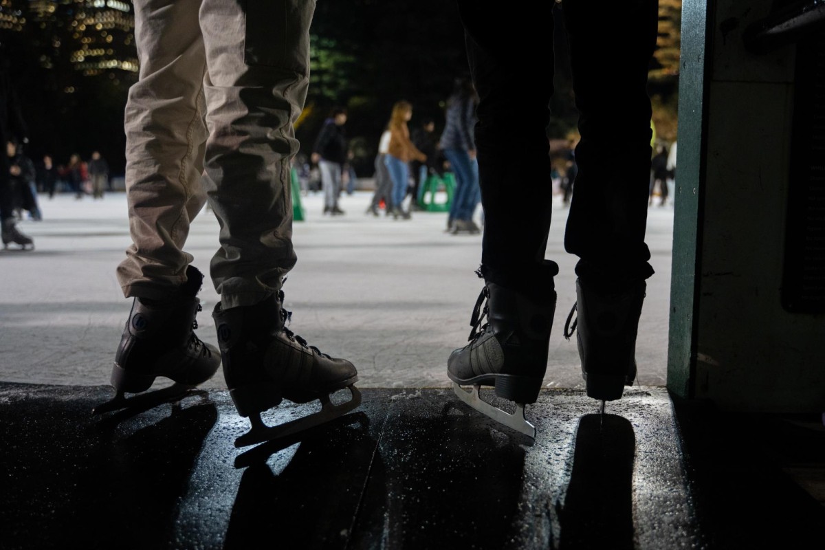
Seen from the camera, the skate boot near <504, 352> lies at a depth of 2.16 metres.
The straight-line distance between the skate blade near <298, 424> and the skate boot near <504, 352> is 0.41 metres.
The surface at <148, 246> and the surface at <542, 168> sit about 0.77 metres from each other.
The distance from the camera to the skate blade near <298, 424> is 2.17 metres.
